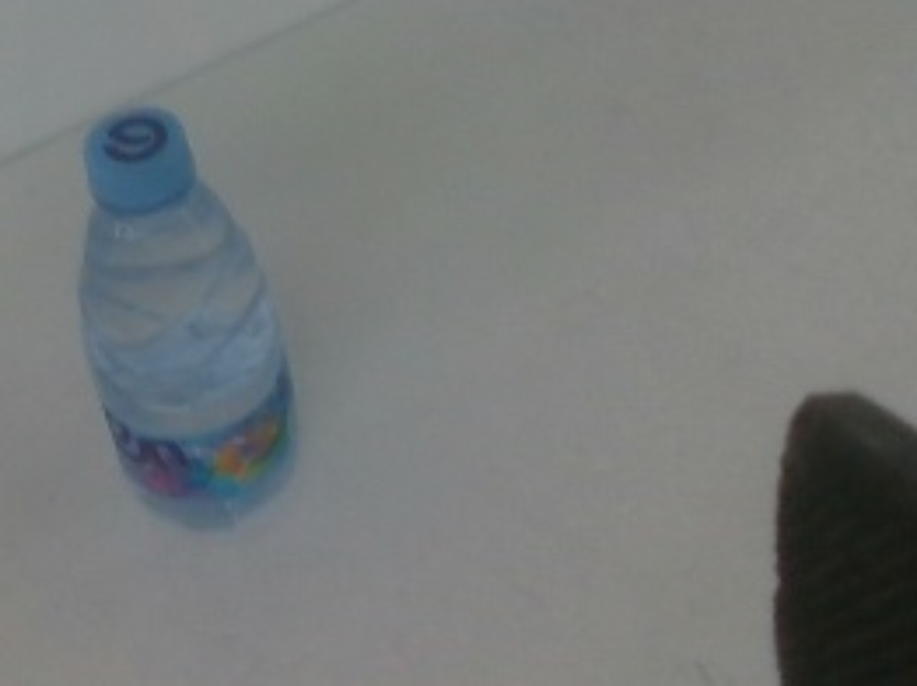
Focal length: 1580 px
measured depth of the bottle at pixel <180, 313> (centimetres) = 48
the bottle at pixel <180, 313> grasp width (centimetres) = 6
